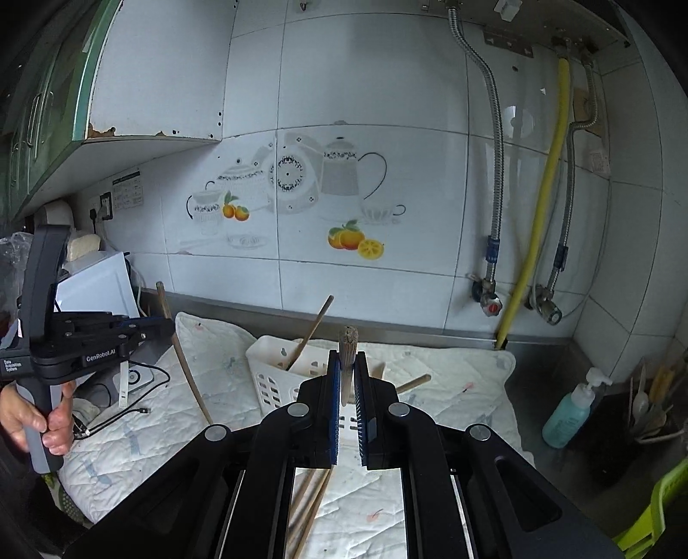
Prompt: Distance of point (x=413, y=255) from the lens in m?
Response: About 0.444 m.

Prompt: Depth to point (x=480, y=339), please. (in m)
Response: About 0.451 m.

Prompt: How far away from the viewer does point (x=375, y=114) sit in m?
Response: About 0.360 m.

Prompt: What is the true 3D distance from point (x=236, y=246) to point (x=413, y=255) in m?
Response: About 0.349 m.

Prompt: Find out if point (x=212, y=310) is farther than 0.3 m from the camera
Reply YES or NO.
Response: YES.

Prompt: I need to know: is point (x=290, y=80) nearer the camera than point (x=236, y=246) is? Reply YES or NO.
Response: YES.

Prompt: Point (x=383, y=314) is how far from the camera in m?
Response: About 0.501 m.

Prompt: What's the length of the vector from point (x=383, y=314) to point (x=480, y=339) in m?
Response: About 0.195 m.

